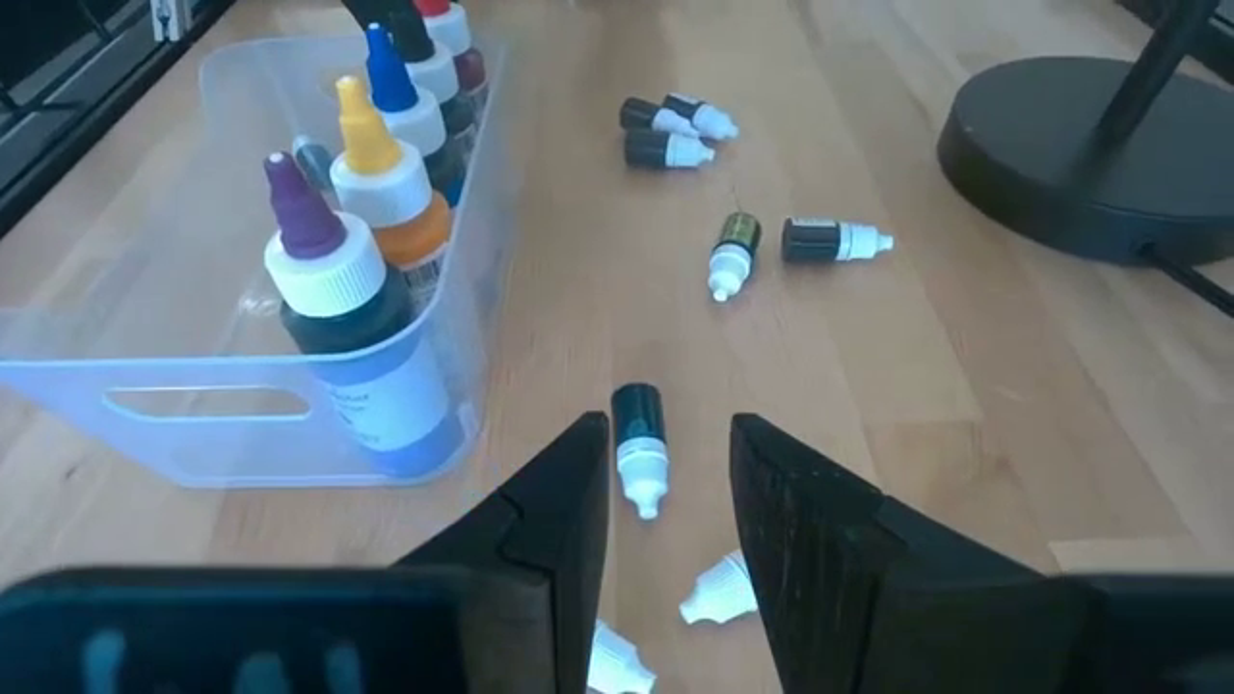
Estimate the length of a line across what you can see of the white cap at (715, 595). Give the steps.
Physical size ≈ 1.4 cm
Edges: (707, 572), (725, 621)
Size in the image = sqrt((725 - 707)^2 + (621 - 572)^2) = 52 px
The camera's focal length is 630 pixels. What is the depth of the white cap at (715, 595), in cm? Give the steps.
Depth = focal length * physical size / size in the image = 630 * 1.4 / 52 = 17.0 cm
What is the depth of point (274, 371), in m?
0.165
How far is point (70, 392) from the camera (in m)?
0.171
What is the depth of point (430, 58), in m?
0.232
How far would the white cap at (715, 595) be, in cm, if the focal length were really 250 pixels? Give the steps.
Depth = focal length * physical size / size in the image = 250 * 1.4 / 52 = 6.7 cm
